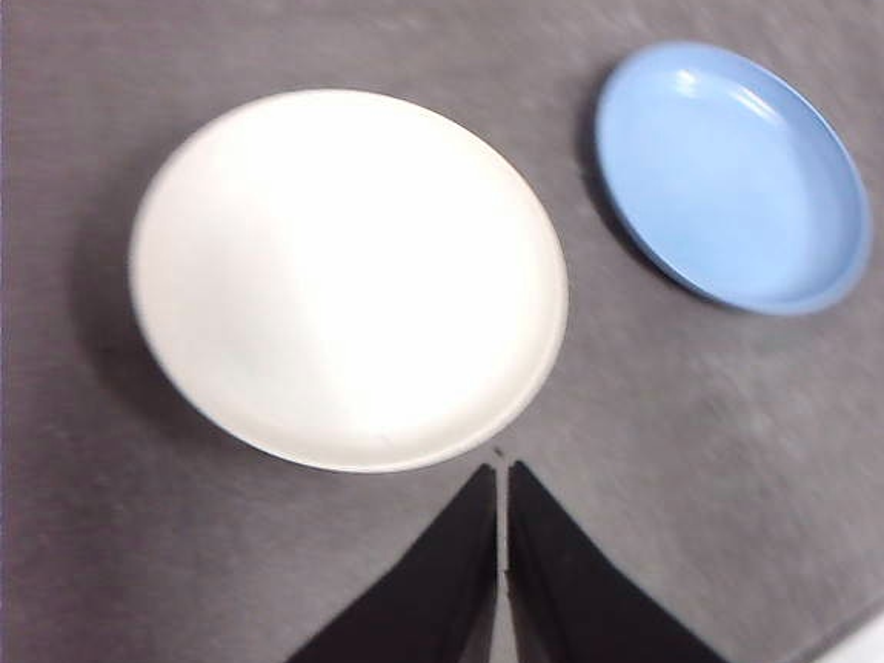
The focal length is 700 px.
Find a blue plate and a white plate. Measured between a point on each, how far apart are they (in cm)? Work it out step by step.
Blue plate: pixel (732, 174), depth ≈ 47.7 cm
White plate: pixel (348, 277), depth ≈ 35.6 cm
Gap in the image plane ≈ 24.7 cm
Depth gap = 47.7 − 35.6 = 12.1 cm
Total distance = √(gap in the image plane² + depth gap²) = √(24.7² + 12.1²) = 27.5 cm
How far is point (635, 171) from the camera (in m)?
0.44
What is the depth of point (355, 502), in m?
0.32
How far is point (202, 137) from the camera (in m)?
0.33
